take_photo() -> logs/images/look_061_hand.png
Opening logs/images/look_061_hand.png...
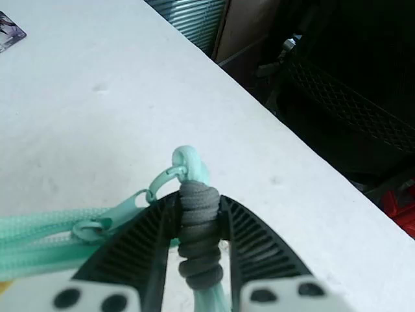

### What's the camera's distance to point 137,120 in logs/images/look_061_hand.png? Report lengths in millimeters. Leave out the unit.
369

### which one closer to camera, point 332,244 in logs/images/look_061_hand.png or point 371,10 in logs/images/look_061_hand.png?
point 332,244 in logs/images/look_061_hand.png

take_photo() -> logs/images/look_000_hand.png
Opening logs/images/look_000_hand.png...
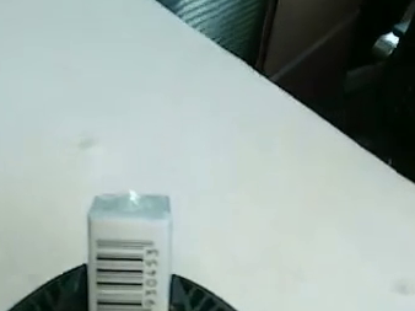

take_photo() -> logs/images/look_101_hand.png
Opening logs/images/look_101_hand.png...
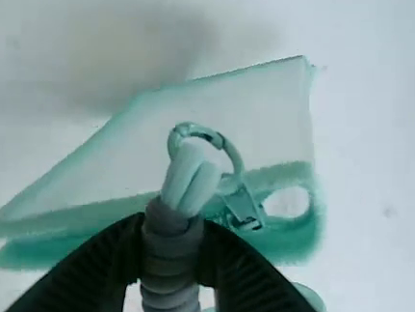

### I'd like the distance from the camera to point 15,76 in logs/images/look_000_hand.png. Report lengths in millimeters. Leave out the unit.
496

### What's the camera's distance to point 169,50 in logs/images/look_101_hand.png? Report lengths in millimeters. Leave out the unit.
332

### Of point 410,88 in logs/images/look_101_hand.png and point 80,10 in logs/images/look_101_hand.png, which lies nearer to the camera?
point 80,10 in logs/images/look_101_hand.png

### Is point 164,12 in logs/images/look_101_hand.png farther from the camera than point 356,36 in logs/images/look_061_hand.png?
No

